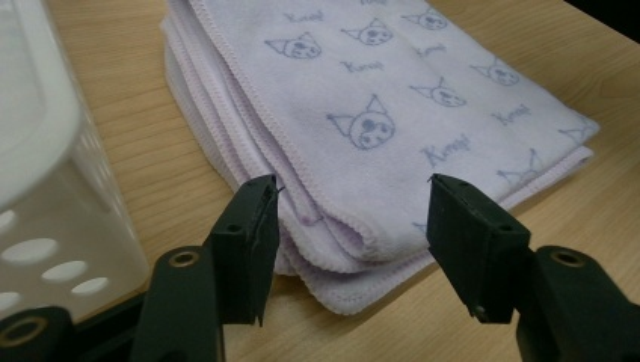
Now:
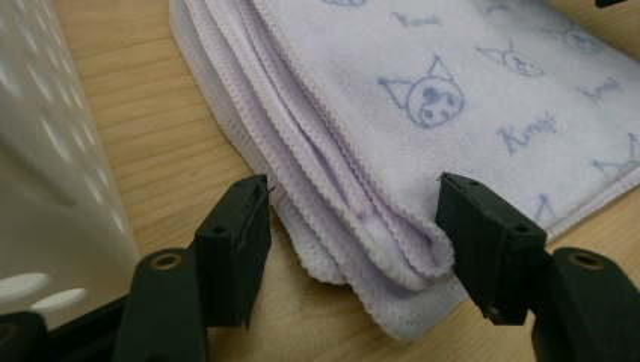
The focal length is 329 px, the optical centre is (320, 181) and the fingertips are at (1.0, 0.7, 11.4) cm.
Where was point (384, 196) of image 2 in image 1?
[326, 203]
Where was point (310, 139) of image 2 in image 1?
[270, 164]
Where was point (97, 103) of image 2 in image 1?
[109, 143]
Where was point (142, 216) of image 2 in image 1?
[146, 230]
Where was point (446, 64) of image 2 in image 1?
[381, 100]
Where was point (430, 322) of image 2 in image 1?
[368, 299]
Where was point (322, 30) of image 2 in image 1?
[283, 79]
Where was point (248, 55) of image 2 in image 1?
[225, 104]
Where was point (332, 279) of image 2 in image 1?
[287, 272]
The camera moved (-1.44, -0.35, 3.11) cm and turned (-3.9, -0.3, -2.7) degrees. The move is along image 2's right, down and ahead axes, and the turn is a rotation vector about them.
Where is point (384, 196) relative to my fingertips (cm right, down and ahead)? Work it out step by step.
In image 1: (326, 203)
Lens distortion: small
Corrected for the turn = (326, 203) rotated by (3.9, 0.3, 2.7) degrees = (327, 181)
Parallax in x = 327 - 384 = -57 px
Pixels from centre = 327 - 320 = 7 px
Depth = (focal length * move right - pixels from centre * move ahead) / parallax = (329 * (-1.44) - 7 * 3.11) / (-57) = (-473.76 - 21.77) / (-57) = -495.53 / (-57) = 8.7 cm
Right of the camera = (x - centre x) * depth / focal length = (384 - 320) * 8.7 / 329 = 1.7 cm
Down from the camera = (y - centre y) * depth / focal length = (196 - 181) * 8.7 / 329 = 0.4 cm
From the fingertips = (right, down, depth) - fingertips = (1.7, 0.4, 8.7) - (1.0, 0.7, 11.4) = (0.7, -0.3, -2.7) cm
Between the fingers? maybe
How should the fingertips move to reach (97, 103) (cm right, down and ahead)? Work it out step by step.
In image 1: (109, 143)
Lens distortion: small
Corrected for the turn = (109, 143) rotated by (3.9, 0.3, 2.7) degrees = (112, 110)
Parallax in x = 112 - 97 = 15 px
Pixels from centre = 112 - 320 = -208 px
Depth = (focal length * move right - pixels from centre * move ahead) / parallax = (329 * (-1.44) - (-208) * 3.11) / 15 = (-473.76 - (-646.88)) / 15 = 173.12 / 15 = 11.5 cm
Right of the camera = (x - centre x) * depth / focal length = (97 - 320) * 11.5 / 329 = -7.8 cm
Down from the camera = (y - centre y) * depth / focal length = (103 - 181) * 11.5 / 329 = -2.7 cm
From the fingertips = (right, down, depth) - fingertips = (-7.8, -2.7, 11.5) - (1.0, 0.7, 11.4) = (-8.8, -3.4, 0.1) cm
Between the fingers? no
